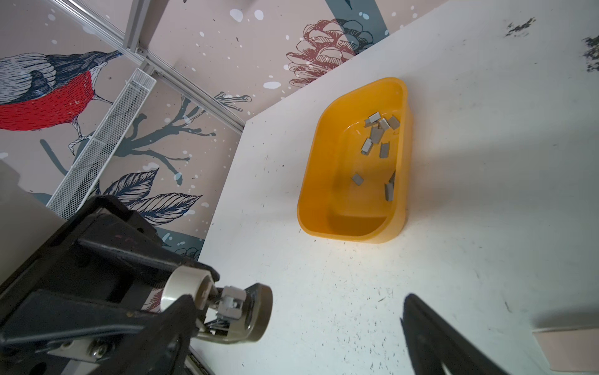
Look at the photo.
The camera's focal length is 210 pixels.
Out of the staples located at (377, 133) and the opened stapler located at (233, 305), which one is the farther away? Probably the staples.
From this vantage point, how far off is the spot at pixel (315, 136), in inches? I'd say 15.6 inches.
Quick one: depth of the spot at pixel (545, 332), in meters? Depth: 0.177 meters.
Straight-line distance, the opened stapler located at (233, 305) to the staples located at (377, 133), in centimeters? Somewhere around 34.5 centimeters.
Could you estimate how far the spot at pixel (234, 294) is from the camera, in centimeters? The depth is 11.2 centimeters.
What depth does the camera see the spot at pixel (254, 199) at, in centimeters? The camera is 58.4 centimeters from the spot at pixel (254, 199).
